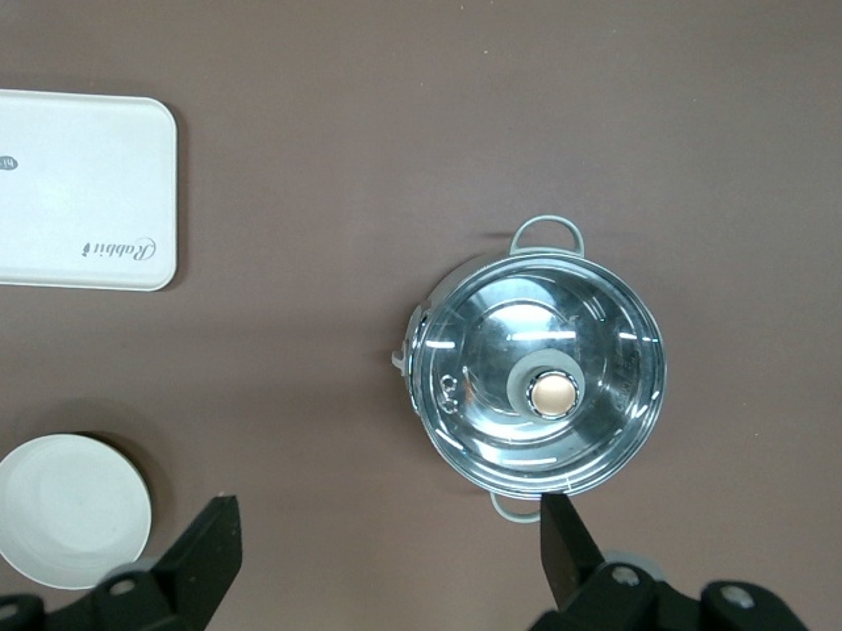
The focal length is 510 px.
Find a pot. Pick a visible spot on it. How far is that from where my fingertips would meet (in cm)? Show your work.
Where the fingertips would meet: pixel (390, 502), depth: about 16.4 cm
Pot: pixel (530, 360), depth: about 45.8 cm
Ahead = object depth - fingertip depth = 45.8 - 16.4 = 29.4 cm
Right of the fingertips: about 10.6 cm
Down from the fingertips: about -2.1 cm
Distance = sqrt(ahead^2 + right^2 + down^2) = sqrt(29.4^2 + 10.6^2 + (-2.1)^2) = 31.3 cm
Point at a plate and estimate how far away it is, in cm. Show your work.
Location: (74, 500)
Edge pixels: (75, 435), (75, 588)
Size in the image = 588 - 435 = 153 px
Actual size: about 19.8 cm
Depth = focal length * actual size / size in the image = 510 * 19.8 / 153 = 66.0 cm
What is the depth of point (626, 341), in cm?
52.9
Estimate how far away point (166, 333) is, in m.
0.617
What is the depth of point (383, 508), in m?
0.643
